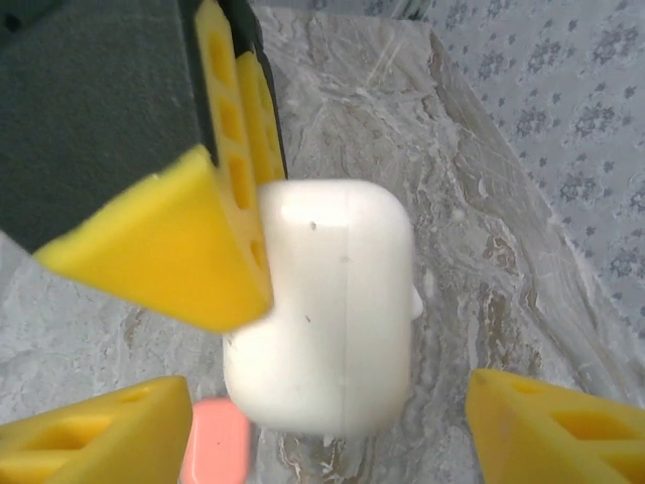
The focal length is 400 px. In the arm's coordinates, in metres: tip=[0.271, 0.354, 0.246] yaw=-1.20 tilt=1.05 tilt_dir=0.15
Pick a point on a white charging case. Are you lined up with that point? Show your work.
White charging case: pixel (320, 367)
Where the gripper would land if lowered straight down: (328, 391)
Offset right in the image: about -0.007 m
Offset up in the image: about 0.003 m
Image right, in the arm's axes = (cos(yaw), sin(yaw)) = (cos(-1.20), sin(-1.20)) = (0.362, -0.932)
Image up, in the arm's axes = (-sin(yaw), cos(yaw)) = (0.932, 0.362)
Move = offset right * image right + offset up * image up = -0.007 * (0.362, -0.932) + 0.003 * (0.932, 0.362) = (0.000, 0.008) m
Goal = tip + move = (0.271, 0.354) + (0.000, 0.008) = (0.271, 0.362) m
Distance to move = sqrt(0.000^2 + 0.008^2) = 0.008 m
Lined up (within 0.02 m)? 0.008 < 0.02, so yes
